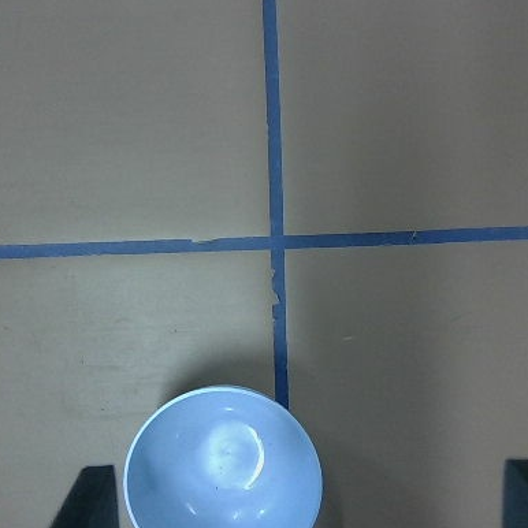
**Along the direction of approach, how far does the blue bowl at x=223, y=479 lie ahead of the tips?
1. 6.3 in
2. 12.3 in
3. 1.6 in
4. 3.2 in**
2.

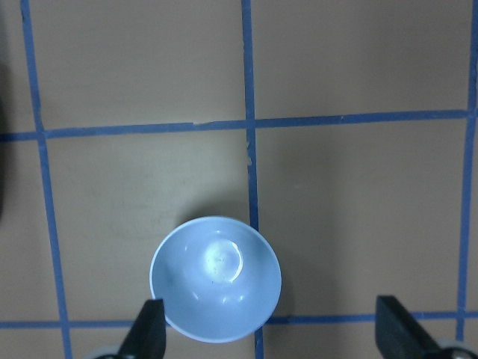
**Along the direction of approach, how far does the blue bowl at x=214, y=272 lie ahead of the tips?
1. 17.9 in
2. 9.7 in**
2.

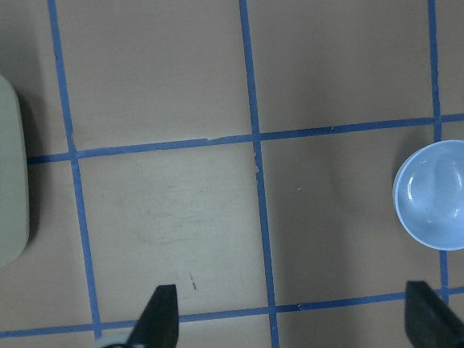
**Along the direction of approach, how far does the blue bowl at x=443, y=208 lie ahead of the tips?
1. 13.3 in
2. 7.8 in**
1.

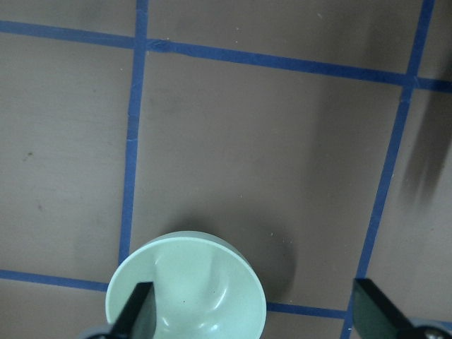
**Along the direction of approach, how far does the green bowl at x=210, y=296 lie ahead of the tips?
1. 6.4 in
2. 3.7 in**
1.

